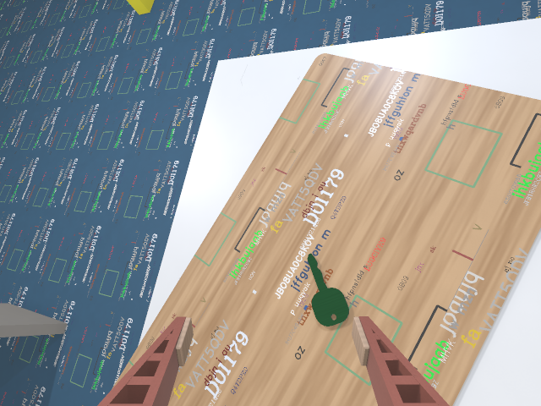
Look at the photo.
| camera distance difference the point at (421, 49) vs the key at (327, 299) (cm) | 4.2 |
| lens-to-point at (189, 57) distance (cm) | 164.7 |
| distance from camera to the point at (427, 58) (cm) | 26.2 |
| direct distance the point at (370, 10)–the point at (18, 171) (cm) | 215.1 |
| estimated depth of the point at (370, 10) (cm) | 131.3 |
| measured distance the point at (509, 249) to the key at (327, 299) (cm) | 12.1 |
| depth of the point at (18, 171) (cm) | 189.2 |
